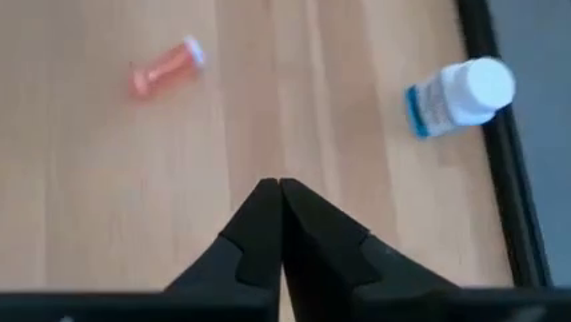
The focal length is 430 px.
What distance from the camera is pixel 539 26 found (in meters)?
1.594

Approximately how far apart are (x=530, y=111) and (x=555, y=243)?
422 millimetres

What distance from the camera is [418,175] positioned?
1.308 ft

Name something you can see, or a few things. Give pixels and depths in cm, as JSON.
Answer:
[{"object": "white bottle", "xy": [459, 98], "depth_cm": 34.1}]

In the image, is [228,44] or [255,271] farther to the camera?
[228,44]

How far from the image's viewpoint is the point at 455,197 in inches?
15.98

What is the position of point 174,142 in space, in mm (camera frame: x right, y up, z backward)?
(-90, 15, -340)

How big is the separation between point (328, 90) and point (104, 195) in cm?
20.9

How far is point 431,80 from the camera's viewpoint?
37.5cm

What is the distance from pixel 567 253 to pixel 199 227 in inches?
57.81

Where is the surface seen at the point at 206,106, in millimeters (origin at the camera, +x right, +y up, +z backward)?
(-67, 46, -353)

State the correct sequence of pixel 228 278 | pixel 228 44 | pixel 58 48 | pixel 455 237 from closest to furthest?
1. pixel 228 278
2. pixel 58 48
3. pixel 228 44
4. pixel 455 237

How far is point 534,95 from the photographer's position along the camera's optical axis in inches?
60.09

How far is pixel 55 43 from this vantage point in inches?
12.76

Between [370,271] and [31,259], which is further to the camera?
[31,259]

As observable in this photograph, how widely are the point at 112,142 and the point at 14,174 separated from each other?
75mm

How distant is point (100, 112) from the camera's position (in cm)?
32.7

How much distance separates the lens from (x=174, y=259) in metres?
0.327
